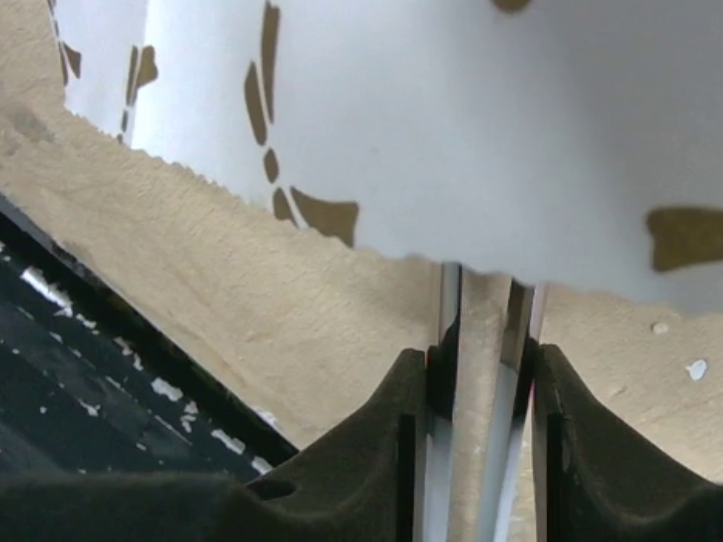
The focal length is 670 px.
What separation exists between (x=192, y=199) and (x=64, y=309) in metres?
0.043

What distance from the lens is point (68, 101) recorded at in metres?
0.152

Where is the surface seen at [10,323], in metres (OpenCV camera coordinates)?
(-0.082, 0.013, 0.175)

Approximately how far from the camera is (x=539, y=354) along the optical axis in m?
0.135

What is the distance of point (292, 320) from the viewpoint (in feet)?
0.548

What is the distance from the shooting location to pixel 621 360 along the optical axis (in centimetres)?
15.7

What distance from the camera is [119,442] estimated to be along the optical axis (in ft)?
0.614

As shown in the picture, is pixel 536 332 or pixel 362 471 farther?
pixel 536 332

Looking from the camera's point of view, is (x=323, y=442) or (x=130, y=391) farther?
(x=130, y=391)

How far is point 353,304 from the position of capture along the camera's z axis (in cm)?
16.3

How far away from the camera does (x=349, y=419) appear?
102 mm

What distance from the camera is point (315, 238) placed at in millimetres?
157

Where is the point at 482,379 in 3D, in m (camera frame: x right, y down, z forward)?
(0.031, 0.027, 0.166)

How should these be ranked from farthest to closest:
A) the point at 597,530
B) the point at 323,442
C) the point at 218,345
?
the point at 218,345 > the point at 323,442 > the point at 597,530

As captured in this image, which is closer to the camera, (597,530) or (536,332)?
(597,530)

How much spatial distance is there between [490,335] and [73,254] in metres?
0.099

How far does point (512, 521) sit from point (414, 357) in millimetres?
80

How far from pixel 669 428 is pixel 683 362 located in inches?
0.81

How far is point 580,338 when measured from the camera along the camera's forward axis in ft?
0.514

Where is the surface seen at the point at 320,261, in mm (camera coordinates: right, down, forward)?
(-9, -2, 159)

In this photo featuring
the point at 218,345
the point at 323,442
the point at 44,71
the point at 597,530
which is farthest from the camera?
the point at 218,345

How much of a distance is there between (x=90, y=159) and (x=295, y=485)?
4.24 inches

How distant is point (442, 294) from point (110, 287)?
0.079 meters
